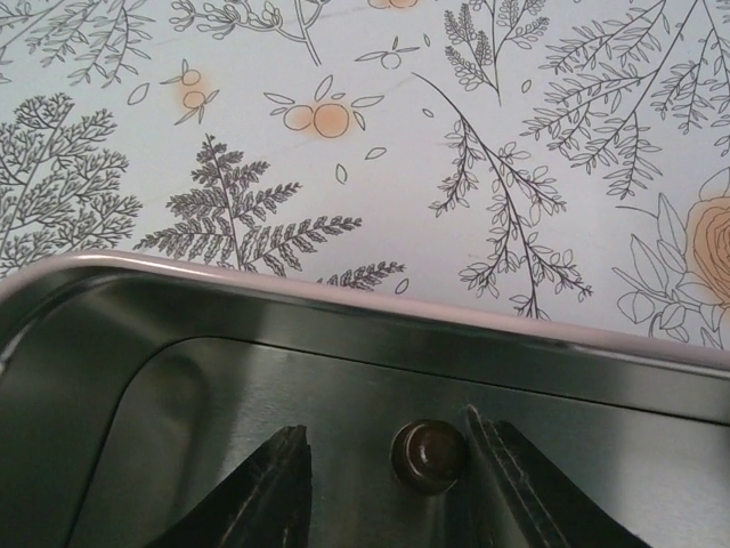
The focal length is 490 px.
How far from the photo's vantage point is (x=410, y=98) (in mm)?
154

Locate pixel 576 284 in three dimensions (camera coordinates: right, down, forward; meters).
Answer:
(0.057, 0.003, 0.130)

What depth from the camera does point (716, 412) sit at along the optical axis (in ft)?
0.348

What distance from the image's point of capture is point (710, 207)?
0.451 ft

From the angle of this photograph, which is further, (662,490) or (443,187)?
(443,187)

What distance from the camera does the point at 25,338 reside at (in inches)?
3.11

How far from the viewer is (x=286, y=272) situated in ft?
0.438

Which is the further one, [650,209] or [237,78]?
[237,78]

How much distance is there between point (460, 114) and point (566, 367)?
0.091 m

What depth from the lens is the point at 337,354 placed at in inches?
4.64

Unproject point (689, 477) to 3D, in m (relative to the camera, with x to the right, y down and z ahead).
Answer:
(0.077, 0.048, 0.111)

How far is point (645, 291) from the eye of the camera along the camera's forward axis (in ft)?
0.422

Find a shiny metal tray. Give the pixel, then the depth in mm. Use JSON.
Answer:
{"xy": [245, 314], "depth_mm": 96}

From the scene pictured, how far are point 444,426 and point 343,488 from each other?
0.089 feet

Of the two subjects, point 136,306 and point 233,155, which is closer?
point 136,306

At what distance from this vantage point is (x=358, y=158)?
14.6 centimetres

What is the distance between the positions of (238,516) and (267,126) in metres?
0.118

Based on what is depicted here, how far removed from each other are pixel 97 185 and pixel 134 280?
82 mm
